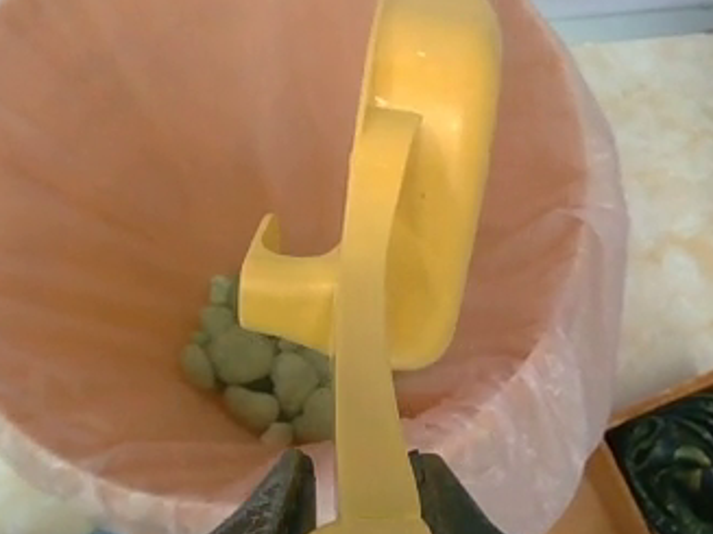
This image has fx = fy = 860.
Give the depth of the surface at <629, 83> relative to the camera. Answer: 0.585 metres.
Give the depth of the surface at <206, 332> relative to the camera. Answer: 0.476 metres.
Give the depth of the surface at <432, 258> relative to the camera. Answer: 0.187 metres.
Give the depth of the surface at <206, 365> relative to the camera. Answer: 0.461 metres.
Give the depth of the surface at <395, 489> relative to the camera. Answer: 0.108 metres.
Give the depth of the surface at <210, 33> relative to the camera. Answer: 0.378 metres.
